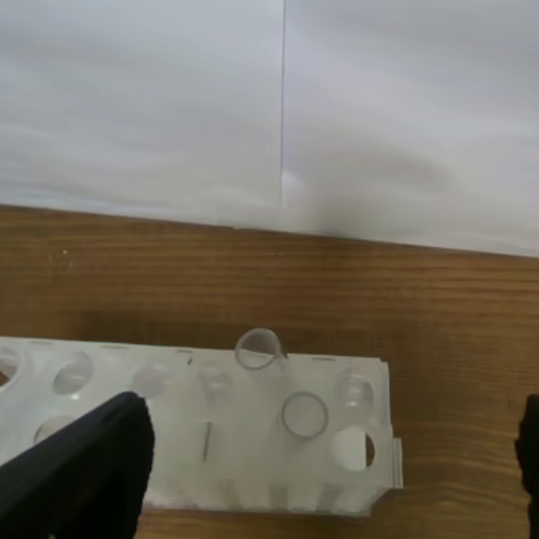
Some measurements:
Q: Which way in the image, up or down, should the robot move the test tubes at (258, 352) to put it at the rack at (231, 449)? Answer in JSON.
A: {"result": "down"}
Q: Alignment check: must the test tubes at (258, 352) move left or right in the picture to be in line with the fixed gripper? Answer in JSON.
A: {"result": "right"}
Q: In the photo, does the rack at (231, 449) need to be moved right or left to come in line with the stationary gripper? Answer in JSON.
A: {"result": "right"}
